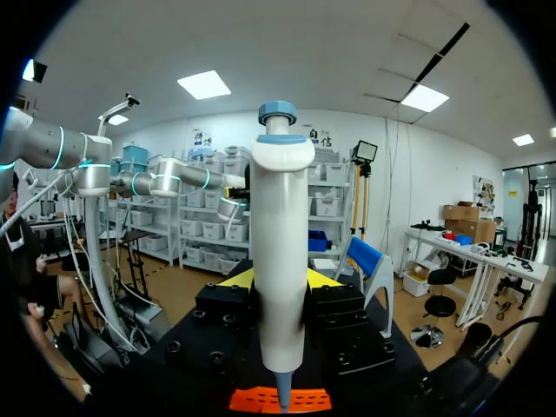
the spot at pixel (429, 241) z-depth	5.5 ft.
shallower of the spot at pixel (363, 69) and the spot at pixel (427, 204)	The spot at pixel (363, 69).
the spot at pixel (338, 56) or the spot at pixel (188, 144) farther away	The spot at pixel (188, 144).
depth of the spot at pixel (318, 181)	7.1 ft.
measured distance the spot at pixel (188, 144) to the spot at pixel (334, 100)	8.5 ft.
straight-line distance the spot at pixel (363, 69) to the spot at pixel (318, 181)	4.9 ft.
distance from the spot at pixel (429, 241) to the spot at pixel (427, 204)	4.0 ft.
the spot at pixel (334, 100) observed depth	7.6 ft.
